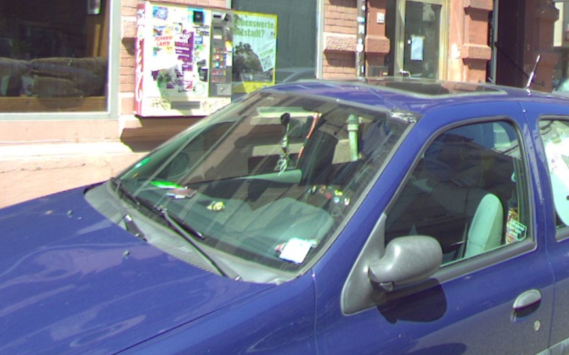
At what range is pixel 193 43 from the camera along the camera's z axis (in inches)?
246

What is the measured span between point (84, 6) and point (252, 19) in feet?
5.77

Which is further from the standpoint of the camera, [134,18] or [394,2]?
[394,2]

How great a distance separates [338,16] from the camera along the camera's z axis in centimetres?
757

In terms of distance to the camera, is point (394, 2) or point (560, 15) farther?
point (560, 15)

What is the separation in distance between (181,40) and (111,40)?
2.06ft

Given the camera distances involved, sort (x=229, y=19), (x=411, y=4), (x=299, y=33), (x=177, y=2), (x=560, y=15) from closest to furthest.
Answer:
(x=177, y=2) < (x=229, y=19) < (x=299, y=33) < (x=411, y=4) < (x=560, y=15)

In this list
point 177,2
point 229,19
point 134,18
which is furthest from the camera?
point 229,19

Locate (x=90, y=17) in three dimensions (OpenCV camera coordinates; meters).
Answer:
(-1.75, -1.40, 5.96)

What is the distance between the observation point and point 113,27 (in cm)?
602

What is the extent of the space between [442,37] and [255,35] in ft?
10.3

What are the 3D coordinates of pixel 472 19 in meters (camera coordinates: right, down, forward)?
(2.64, -2.12, 8.76)

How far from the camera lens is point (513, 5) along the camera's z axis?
979 cm

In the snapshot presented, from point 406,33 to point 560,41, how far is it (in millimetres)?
3667

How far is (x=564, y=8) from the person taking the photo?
11.3m

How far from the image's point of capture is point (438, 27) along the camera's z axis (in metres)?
8.81

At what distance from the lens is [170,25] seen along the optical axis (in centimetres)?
608

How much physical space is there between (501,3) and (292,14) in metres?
4.45

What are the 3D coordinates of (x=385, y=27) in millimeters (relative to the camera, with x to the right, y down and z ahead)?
(1316, -1881, 8253)

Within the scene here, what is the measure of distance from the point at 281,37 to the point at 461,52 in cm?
288

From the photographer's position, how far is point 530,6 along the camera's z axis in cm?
956

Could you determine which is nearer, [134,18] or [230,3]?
[134,18]

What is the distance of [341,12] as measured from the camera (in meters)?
7.57
